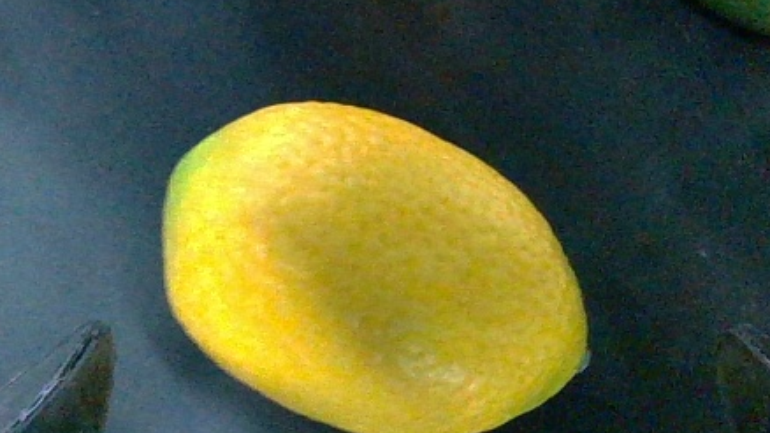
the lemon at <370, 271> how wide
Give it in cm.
A gripper closing on the lemon at <370, 271> needs an opening of about 5.6 centimetres.
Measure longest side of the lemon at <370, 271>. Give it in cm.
The length of the lemon at <370, 271> is about 8.3 centimetres.
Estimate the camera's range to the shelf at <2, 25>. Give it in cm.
The range from the camera to the shelf at <2, 25> is 17.5 centimetres.
